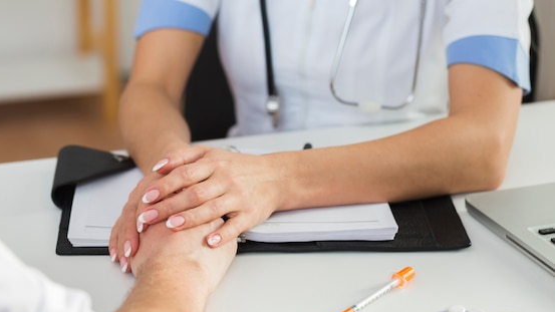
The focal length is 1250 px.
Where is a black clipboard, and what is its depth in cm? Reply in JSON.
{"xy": [409, 215], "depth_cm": 136.0}
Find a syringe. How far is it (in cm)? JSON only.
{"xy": [371, 298], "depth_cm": 119.8}
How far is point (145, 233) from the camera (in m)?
1.283
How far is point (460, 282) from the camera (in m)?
1.232
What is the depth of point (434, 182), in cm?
138.8
